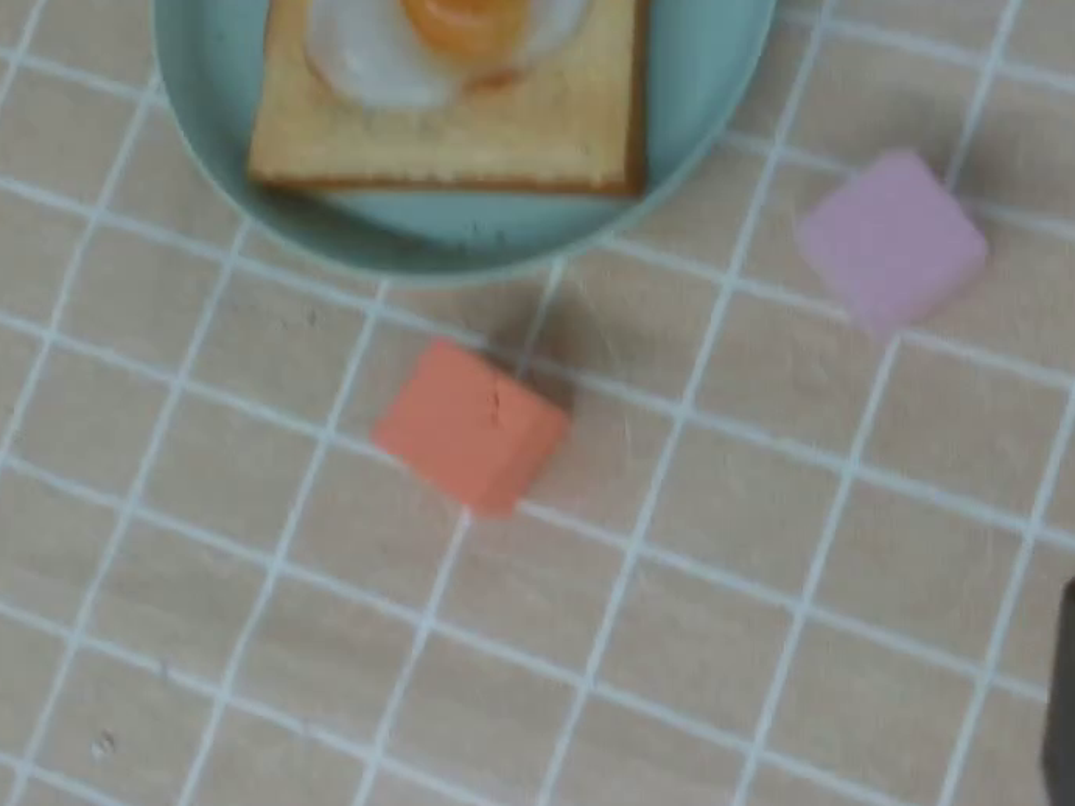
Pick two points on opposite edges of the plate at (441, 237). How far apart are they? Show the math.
Physical size ≈ 18.5 cm
Opposite edges: (154, 20), (770, 20)
Size in pixels = 770 - 154 = 616 px
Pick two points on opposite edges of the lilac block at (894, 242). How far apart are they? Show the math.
Physical size ≈ 3.8 cm
Opposite edges: (831, 291), (952, 198)
Size in pixels = sqrt((952 - 831)^2 + (291 - 198)^2) = 153 px
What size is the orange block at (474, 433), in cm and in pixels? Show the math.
Physical size ≈ 4.2 cm
Opposite edges: (403, 387), (535, 472)
Size in pixels = sqrt((535 - 403)^2 + (472 - 387)^2) = 157 px
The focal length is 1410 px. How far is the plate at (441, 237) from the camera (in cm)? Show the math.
Depth = focal length * physical size / size in pixels = 1410 * 18.5 / 616 = 42.3 cm
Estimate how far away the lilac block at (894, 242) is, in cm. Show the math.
Depth = focal length * physical size / size in pixels = 1410 * 3.8 / 153 = 35.0 cm
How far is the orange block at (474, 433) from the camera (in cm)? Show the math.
Depth = focal length * physical size / size in pixels = 1410 * 4.2 / 157 = 37.7 cm
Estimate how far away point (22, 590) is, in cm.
42.2
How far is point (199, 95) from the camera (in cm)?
42.4
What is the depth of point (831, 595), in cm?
37.4
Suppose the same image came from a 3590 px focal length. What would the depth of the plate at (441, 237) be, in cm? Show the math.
Depth = focal length * physical size / size in pixels = 3590 * 18.5 / 616 = 107.8 cm
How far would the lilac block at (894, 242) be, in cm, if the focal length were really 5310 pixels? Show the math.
Depth = focal length * physical size / size in pixels = 5310 * 3.8 / 153 = 131.9 cm
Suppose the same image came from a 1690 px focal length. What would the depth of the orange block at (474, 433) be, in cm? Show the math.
Depth = focal length * physical size / size in pixels = 1690 * 4.2 / 157 = 45.2 cm
